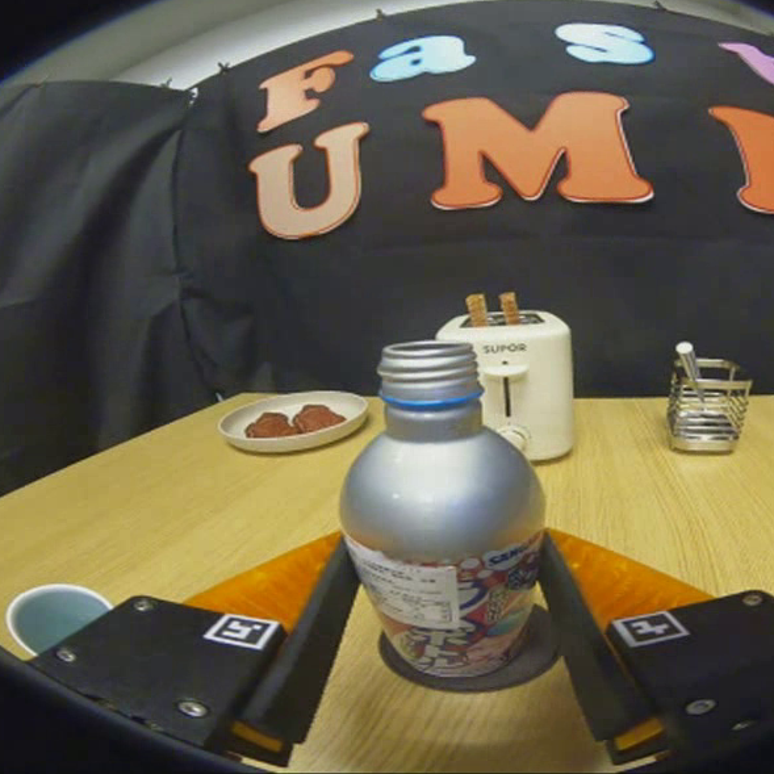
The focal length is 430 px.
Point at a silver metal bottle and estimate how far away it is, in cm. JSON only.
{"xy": [444, 505], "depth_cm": 10.7}
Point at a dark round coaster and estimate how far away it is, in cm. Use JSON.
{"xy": [538, 652], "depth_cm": 15.9}
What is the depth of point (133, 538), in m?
0.287
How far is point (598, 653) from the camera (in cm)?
7.1
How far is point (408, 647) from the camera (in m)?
0.133
